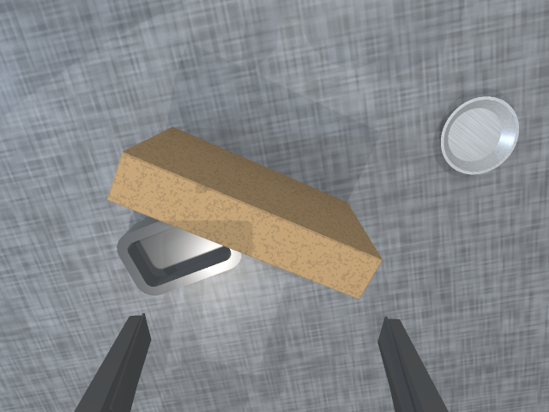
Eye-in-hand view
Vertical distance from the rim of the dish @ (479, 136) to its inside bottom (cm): 0.7 cm
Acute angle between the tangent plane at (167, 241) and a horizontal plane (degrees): 0°
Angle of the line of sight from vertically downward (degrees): 19°
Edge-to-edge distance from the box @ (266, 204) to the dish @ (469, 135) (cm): 7.3 cm
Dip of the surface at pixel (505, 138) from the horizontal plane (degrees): 48°
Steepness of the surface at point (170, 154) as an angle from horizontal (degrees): 90°
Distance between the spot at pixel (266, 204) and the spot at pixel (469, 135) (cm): 16.7 cm
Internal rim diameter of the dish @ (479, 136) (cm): 4.9 cm
